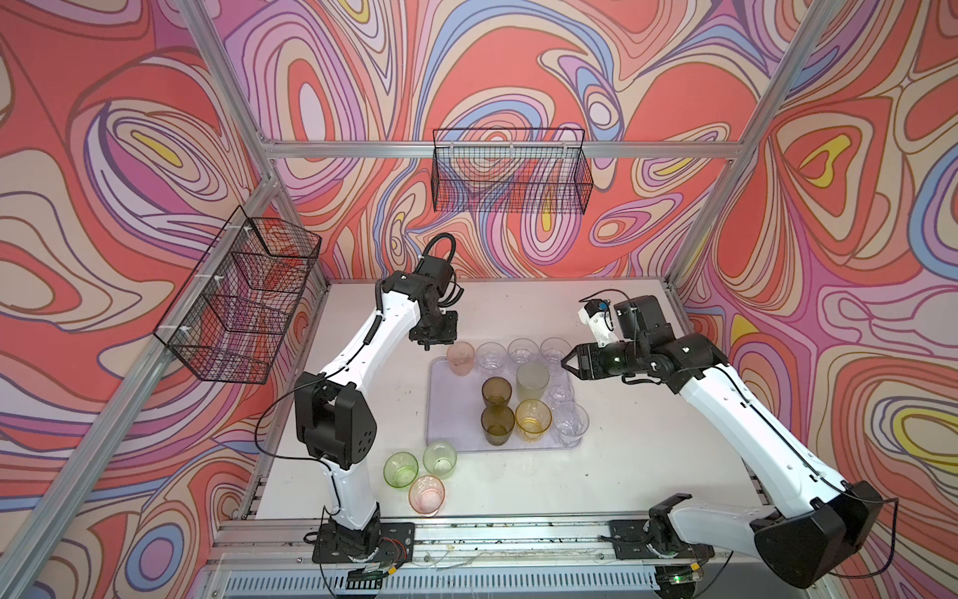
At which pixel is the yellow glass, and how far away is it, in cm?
(533, 418), 90.6 cm
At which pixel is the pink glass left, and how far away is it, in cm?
(426, 494), 81.0 cm
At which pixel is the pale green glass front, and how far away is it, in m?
(533, 377), 0.875 m
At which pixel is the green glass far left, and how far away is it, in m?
(401, 468), 0.838 m
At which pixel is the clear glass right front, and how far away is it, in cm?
(571, 422), 91.5 cm
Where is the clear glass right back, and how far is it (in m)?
(552, 350), 0.986 m
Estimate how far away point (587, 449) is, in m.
0.882
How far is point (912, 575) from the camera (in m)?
0.577
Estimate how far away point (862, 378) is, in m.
0.640
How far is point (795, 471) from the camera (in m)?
0.412
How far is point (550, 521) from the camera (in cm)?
78.7
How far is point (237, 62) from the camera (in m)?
0.776
